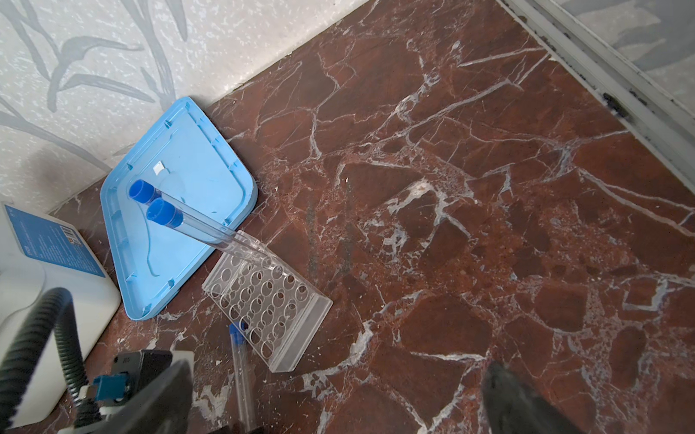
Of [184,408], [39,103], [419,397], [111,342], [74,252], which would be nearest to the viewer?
[184,408]

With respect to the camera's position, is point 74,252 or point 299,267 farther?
point 74,252

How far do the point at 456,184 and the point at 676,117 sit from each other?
19.1 centimetres

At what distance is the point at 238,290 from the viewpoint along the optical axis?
34.8cm

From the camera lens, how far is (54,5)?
15.13 inches

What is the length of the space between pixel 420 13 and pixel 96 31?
48.8 cm

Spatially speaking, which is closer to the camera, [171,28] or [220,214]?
[220,214]

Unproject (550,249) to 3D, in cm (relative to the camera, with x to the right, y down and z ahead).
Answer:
(16.6, 2.5, 24.8)

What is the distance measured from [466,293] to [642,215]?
0.141 meters

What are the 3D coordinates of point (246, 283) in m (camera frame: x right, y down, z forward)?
(-0.123, 0.075, 0.346)

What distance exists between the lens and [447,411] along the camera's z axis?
23.5 centimetres

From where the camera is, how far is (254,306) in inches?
12.98

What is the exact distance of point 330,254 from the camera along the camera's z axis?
32.1cm

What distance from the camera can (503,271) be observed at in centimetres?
25.5

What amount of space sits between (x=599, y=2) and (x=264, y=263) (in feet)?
1.525

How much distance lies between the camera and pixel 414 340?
26.0cm

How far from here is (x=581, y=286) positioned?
23.2cm

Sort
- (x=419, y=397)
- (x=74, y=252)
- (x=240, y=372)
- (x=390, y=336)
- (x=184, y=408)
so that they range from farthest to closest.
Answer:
(x=74, y=252) → (x=240, y=372) → (x=390, y=336) → (x=419, y=397) → (x=184, y=408)

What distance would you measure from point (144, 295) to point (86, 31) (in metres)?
0.389

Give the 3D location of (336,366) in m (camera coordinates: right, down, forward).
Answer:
(-0.012, 0.132, 0.277)

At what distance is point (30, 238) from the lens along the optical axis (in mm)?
390

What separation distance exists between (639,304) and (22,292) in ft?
1.908

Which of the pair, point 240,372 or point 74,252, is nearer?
point 240,372
